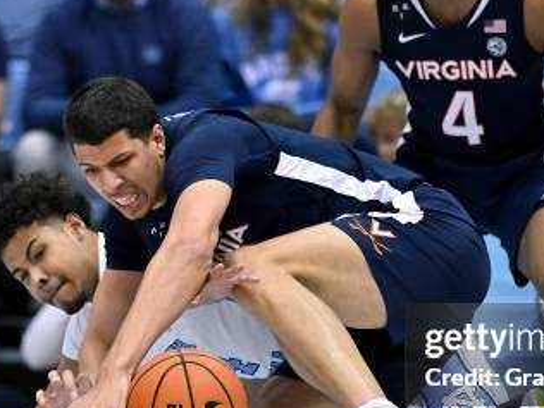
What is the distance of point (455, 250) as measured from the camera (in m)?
11.1

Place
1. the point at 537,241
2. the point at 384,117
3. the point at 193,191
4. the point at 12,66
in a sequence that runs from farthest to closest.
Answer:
the point at 12,66
the point at 384,117
the point at 537,241
the point at 193,191

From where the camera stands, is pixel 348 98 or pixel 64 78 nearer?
pixel 348 98

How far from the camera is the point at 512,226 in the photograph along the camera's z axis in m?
12.7

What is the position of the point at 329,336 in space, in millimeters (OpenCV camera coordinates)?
(158, 363, 9874)

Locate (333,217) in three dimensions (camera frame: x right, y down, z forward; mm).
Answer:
(190, 43, 11193)

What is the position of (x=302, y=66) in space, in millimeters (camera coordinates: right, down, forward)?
(162, -739, 19374)

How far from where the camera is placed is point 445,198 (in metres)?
11.5

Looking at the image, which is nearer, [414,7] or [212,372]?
[212,372]

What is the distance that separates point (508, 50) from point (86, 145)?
101 inches

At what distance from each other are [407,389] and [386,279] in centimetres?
63

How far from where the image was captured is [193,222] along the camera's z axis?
32.0 feet

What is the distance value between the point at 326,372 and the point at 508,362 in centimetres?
180

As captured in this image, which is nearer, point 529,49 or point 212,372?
point 212,372

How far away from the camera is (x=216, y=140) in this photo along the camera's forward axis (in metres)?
10.4

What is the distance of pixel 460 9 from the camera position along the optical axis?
12.3 m

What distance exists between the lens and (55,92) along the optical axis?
19201 millimetres

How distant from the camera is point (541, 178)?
1263 cm

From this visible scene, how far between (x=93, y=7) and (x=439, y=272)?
8.77m

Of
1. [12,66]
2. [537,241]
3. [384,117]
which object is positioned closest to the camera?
[537,241]

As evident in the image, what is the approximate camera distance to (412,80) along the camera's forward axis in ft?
41.5

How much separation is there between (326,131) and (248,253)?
2908 mm

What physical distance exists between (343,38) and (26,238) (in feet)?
7.32
